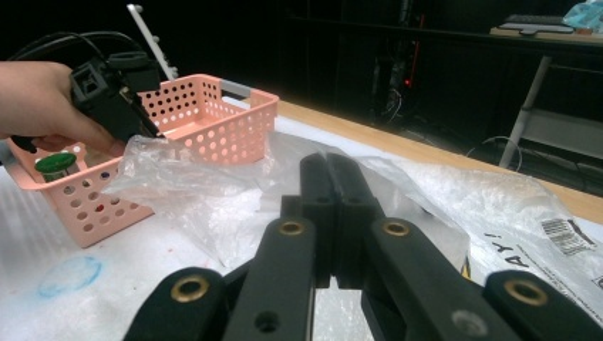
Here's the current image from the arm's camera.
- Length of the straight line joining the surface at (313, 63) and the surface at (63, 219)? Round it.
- Straight line: 140 centimeters.
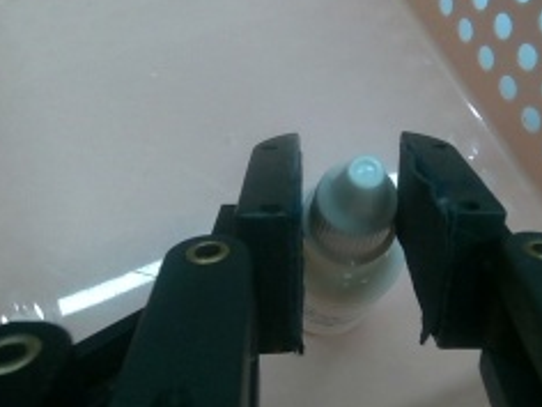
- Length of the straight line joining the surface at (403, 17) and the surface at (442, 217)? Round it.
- Straight line: 16 centimeters.
